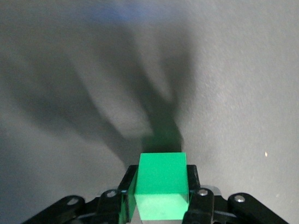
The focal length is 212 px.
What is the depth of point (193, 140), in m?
0.172
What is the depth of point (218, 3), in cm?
11.8
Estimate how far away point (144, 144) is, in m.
0.168
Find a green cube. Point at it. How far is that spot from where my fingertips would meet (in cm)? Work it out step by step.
Where the fingertips would meet: at (163, 186), depth ≈ 16.4 cm
Green cube: at (161, 181), depth ≈ 13.6 cm
Ahead = object depth - fingertip depth = 13.6 - 16.4 = -2.8 cm
Right of the fingertips ≈ 0.1 cm
Down from the fingertips ≈ -1.4 cm
Straight-line distance = √(ahead² + right² + down²) = √((-2.8)² + 0.1² + (-1.4)²) = 3.1 cm
